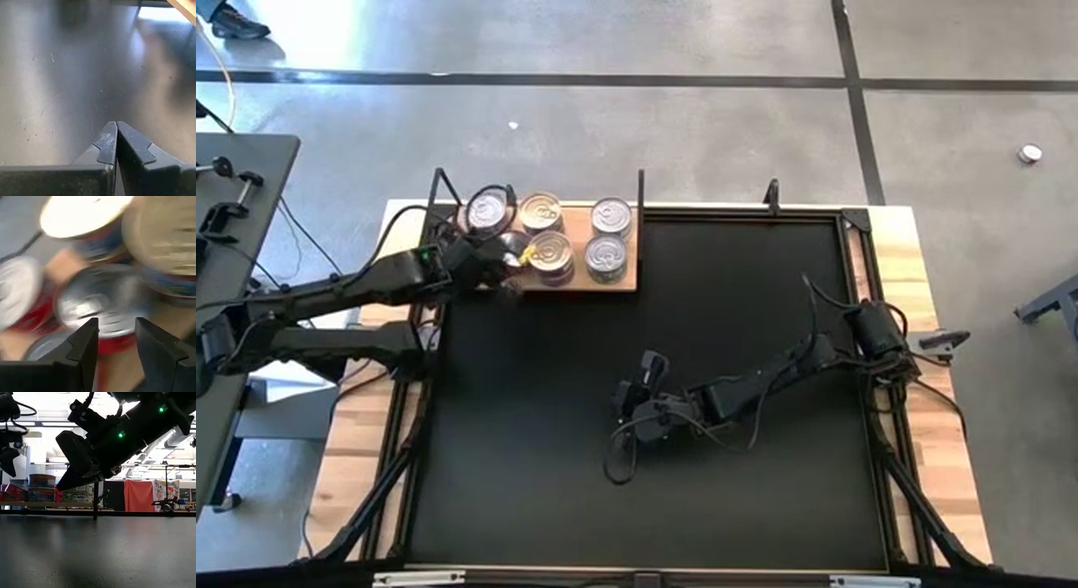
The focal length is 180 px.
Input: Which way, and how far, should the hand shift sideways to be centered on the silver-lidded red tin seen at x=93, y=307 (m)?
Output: left: 0.020 m
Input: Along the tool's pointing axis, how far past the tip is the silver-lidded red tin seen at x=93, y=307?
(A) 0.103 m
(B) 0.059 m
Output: B
